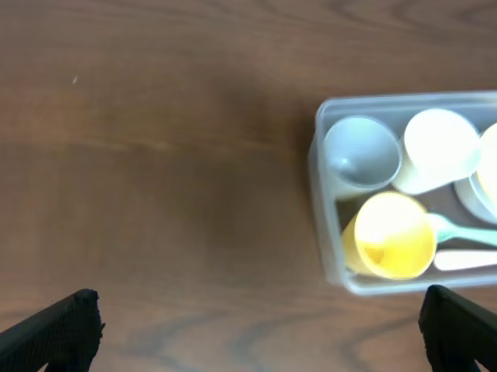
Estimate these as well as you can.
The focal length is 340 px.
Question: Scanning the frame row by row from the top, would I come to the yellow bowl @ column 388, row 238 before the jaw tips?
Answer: yes

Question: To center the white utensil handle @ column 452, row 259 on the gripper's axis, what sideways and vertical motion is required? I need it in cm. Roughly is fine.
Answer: right by 23 centimetres, down by 17 centimetres

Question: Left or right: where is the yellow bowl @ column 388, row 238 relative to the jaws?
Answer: right

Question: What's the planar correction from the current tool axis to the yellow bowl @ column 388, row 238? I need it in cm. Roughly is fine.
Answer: right by 14 centimetres, down by 12 centimetres

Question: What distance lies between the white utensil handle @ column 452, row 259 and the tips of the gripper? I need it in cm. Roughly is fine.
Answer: about 37 centimetres

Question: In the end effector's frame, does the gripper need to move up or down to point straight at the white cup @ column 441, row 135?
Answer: down

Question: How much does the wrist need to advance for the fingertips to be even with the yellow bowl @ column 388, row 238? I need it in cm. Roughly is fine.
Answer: about 21 centimetres

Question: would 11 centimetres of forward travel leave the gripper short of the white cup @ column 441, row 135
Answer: yes

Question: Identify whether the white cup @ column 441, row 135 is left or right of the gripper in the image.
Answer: right

